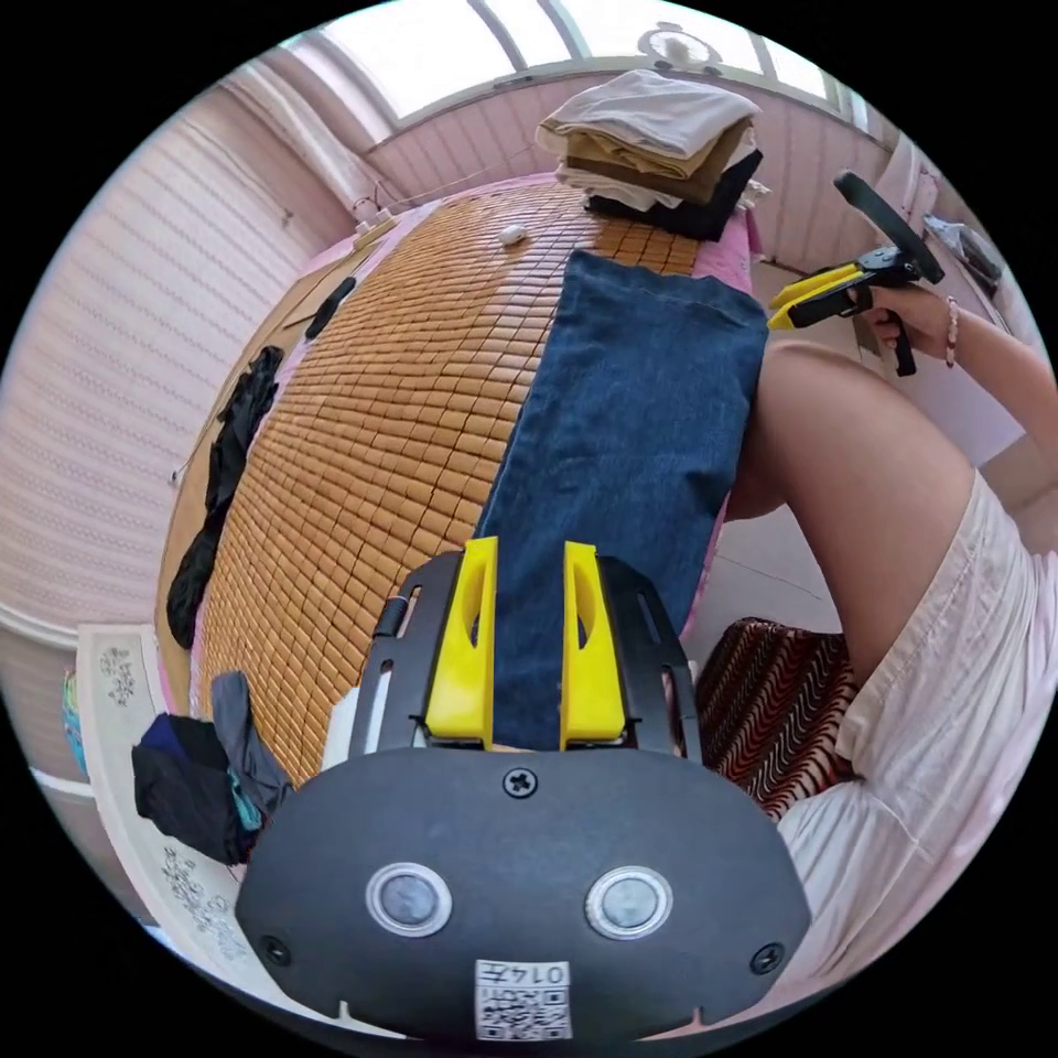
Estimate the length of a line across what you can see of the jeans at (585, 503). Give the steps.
Real size ≈ 21.0 cm
Edges: (498, 474), (707, 545)
Apparent size = √((707 - 498)² + (545 - 474)²) = 221 px
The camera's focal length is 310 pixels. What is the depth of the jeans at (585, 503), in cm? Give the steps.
Depth = focal length × real size / apparent size = 310 × 21.0 / 221 = 29.5 cm
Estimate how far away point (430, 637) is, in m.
0.079
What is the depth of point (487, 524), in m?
0.302
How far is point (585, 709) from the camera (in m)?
0.065
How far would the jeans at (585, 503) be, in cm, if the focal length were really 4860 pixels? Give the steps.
Depth = focal length × real size / apparent size = 4860 × 21.0 / 221 = 461.8 cm
